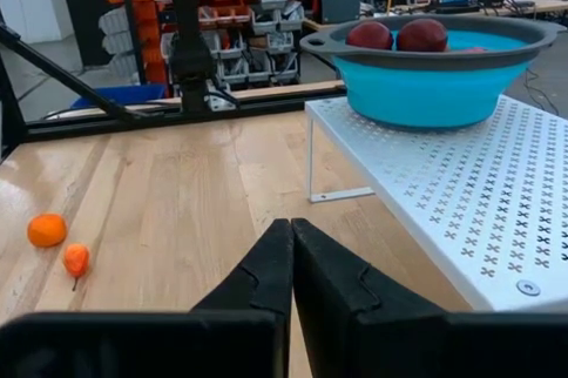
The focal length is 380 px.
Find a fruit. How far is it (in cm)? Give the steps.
Location: (421, 35)
Opposite edges: (397, 35), (446, 35)
Span in pixels = 446 - 397 = 49 px
Real span ≈ 4.5 cm
Depth = focal length × real span / span in pixels = 380 × 4.5 / 49 = 34.9 cm
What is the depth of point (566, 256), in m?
0.207
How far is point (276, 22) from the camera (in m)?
2.304
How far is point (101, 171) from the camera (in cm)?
63.2
